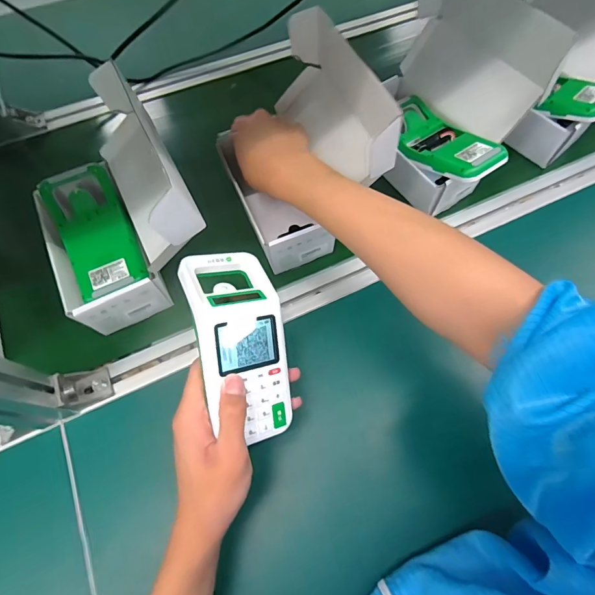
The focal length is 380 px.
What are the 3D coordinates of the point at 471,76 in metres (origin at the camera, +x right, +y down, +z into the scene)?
(0.228, -0.290, 0.478)

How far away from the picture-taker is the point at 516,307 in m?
0.268

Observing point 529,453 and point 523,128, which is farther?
point 523,128

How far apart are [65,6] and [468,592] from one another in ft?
2.755

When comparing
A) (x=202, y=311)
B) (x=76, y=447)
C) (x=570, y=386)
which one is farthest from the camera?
(x=76, y=447)

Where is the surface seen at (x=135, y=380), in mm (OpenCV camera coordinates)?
(-185, 95, 459)

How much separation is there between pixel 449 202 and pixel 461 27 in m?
0.214

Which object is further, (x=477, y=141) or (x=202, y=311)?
(x=477, y=141)

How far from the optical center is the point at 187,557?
30.1 cm

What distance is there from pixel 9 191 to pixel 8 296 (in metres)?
0.182

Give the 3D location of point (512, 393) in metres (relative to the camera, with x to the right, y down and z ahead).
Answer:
(0.135, 0.060, 0.237)

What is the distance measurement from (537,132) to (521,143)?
3.1cm

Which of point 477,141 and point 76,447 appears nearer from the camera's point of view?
point 477,141

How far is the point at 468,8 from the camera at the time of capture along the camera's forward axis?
431 millimetres

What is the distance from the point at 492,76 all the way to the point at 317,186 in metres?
0.298

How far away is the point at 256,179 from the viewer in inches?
16.16

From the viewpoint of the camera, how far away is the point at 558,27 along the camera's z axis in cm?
36.0

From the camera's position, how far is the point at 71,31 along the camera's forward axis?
1.884 feet

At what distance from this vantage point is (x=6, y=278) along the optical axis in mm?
678

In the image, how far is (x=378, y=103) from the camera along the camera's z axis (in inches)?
13.91

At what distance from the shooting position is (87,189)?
46.5cm

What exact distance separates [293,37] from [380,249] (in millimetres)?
295

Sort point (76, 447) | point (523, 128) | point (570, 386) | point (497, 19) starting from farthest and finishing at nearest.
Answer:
point (76, 447), point (523, 128), point (497, 19), point (570, 386)
